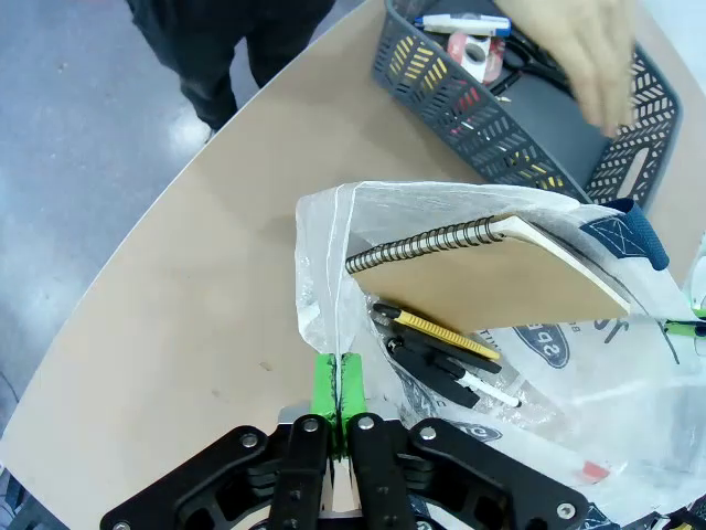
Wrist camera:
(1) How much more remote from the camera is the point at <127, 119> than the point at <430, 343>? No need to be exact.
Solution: 856 millimetres
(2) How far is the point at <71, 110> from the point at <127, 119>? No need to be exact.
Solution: 270 millimetres
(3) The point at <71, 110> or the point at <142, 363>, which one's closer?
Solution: The point at <142, 363>
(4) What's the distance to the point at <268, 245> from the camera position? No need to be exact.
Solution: 379 millimetres
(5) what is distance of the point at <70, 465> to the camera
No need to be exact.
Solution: 350 millimetres
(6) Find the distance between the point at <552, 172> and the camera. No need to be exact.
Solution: 316 millimetres
